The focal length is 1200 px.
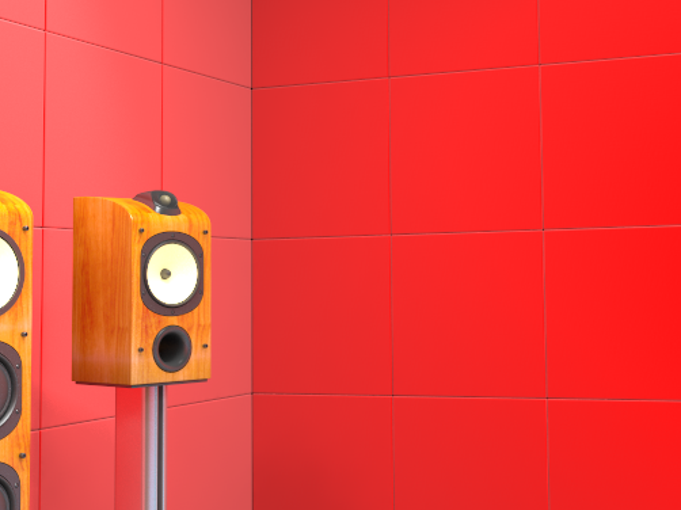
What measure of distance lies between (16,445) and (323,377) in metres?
1.72

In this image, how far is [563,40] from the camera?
354cm

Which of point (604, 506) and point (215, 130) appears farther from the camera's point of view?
point (215, 130)

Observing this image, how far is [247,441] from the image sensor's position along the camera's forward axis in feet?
13.0

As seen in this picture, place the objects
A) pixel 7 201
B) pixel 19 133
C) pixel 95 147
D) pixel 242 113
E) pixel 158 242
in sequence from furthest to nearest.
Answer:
pixel 242 113, pixel 95 147, pixel 19 133, pixel 158 242, pixel 7 201

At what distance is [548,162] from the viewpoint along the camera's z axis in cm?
355

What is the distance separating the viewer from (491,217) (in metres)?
3.63

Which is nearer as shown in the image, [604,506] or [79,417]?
[79,417]

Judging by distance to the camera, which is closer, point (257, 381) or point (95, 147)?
point (95, 147)

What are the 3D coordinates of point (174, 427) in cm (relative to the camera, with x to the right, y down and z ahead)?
(-48, 50, 361)

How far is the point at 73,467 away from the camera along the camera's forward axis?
10.6ft

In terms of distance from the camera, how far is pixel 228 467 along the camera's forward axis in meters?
3.86

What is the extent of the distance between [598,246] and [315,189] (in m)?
0.96

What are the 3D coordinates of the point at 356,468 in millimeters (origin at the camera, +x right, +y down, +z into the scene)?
(52, 666, 3821)

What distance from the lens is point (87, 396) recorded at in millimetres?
3265

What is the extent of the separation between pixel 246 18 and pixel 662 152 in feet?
4.80

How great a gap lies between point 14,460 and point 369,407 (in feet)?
5.60

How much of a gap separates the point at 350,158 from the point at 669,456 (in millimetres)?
1349

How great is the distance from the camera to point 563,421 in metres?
3.52

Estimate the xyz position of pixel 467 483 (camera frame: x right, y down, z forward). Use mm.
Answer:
(384, 689, 3652)

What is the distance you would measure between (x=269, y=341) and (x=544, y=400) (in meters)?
0.95

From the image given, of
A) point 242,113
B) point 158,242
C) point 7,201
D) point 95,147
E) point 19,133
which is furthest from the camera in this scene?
point 242,113

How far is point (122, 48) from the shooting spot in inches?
134
